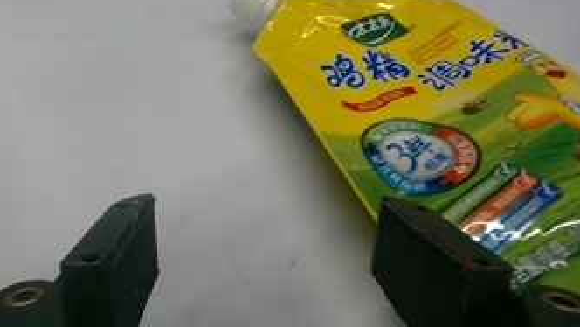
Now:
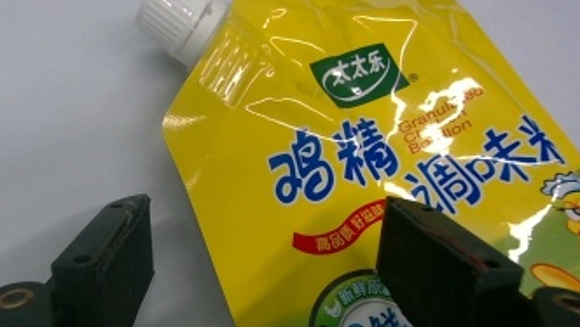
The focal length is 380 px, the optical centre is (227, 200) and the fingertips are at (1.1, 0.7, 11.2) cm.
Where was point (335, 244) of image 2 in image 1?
[371, 107]
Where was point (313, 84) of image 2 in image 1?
[343, 35]
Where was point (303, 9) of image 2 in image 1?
[330, 0]
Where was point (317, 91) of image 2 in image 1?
[346, 38]
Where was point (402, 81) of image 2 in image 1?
[405, 30]
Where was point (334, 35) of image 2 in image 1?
[353, 11]
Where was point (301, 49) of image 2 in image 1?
[332, 18]
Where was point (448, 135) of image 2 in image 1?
[442, 50]
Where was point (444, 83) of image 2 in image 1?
[434, 25]
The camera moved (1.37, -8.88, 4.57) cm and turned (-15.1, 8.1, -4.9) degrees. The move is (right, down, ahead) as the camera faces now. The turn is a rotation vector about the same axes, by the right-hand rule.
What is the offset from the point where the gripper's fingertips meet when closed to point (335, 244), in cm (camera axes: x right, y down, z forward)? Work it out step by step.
Match in image 1: (371, 107)
Lens distortion: small
With the camera's turn undone = (371, 107) rotated by (15.1, -8.1, 4.9) degrees = (335, 10)
Parallax in y = 10 − 244 = -234 px
Pixels from centre = 10 − 200 = -190 px
Depth = (focal length × move down − pixels from centre × move ahead) ÷ parallax = (380 × (-8.88) − (-190) × 4.57) ÷ (-234) = (-3374.4 − (-868.3)) ÷ (-234) = -2506.1 ÷ (-234) = 10.7 cm
Right of the camera = (x − centre x) × depth ÷ focal length = (335 − 227) × 10.7 ÷ 380 = 3.0 cm
Down from the camera = (y − centre y) × depth ÷ focal length = (244 − 200) × 10.7 ÷ 380 = 1.2 cm
Offset = (right, down, depth) − fingertips = (3.0, 1.2, 10.7) − (1.1, 0.7, 11.2) = (1.9, 0.5, -0.5) cm
Between the fingers? maybe
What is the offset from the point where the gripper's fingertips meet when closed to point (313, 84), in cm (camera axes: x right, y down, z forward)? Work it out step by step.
Match in image 1: (343, 35)
Lens distortion: small
With the camera's turn undone = (343, 35) rotated by (15.1, -8.1, 4.9) degrees = (320, -83)
Parallax in y = -83 − 84 = -167 px
Pixels from centre = -83 − 200 = -283 px
Depth = (focal length × move down − pixels from centre × move ahead) ÷ parallax = (380 × (-8.88) − (-283) × 4.57) ÷ (-167) = (-3374.4 − (-1293.31)) ÷ (-167) = -2081.09 ÷ (-167) = 12.5 cm
Right of the camera = (x − centre x) × depth ÷ focal length = (313 − 227) × 12.5 ÷ 380 = 2.8 cm
Down from the camera = (y − centre y) × depth ÷ focal length = (84 − 200) × 12.5 ÷ 380 = -3.8 cm
Offset = (right, down, depth) − fingertips = (2.8, -3.8, 12.5) − (1.1, 0.7, 11.2) = (1.7, -4.5, 1.3) cm
Between the fingers? no
